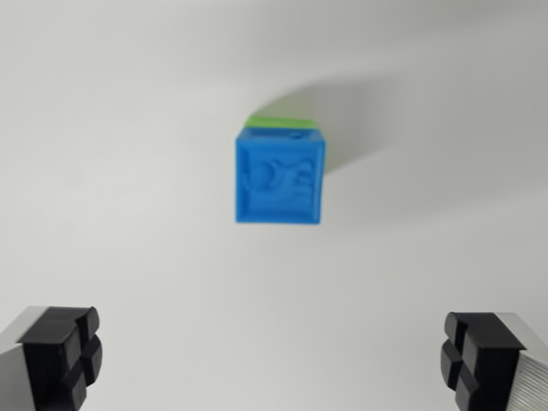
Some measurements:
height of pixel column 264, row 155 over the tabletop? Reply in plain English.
Measured up from the tabletop, pixel column 264, row 155 is at 0.099 m.

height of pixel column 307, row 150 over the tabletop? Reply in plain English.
Measured up from the tabletop, pixel column 307, row 150 is at 0.099 m.

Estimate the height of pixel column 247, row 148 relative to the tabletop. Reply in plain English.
Measured up from the tabletop, pixel column 247, row 148 is at 0.101 m.

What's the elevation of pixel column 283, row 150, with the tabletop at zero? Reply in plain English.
Pixel column 283, row 150 is 0.098 m above the tabletop.

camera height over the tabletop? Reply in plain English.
The lens's height over the tabletop is 0.359 m.

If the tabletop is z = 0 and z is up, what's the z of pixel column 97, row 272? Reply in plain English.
Relative to the tabletop, the height of pixel column 97, row 272 is 0.000 m.

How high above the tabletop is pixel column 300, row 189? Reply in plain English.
Measured up from the tabletop, pixel column 300, row 189 is at 0.099 m.

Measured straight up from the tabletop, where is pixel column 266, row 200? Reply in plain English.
Relative to the tabletop, the height of pixel column 266, row 200 is 0.098 m.

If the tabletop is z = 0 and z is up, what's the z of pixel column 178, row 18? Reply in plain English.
Pixel column 178, row 18 is 0.000 m above the tabletop.

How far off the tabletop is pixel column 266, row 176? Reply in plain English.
Pixel column 266, row 176 is 0.098 m above the tabletop.

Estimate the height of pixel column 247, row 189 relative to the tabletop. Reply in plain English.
Relative to the tabletop, the height of pixel column 247, row 189 is 0.100 m.

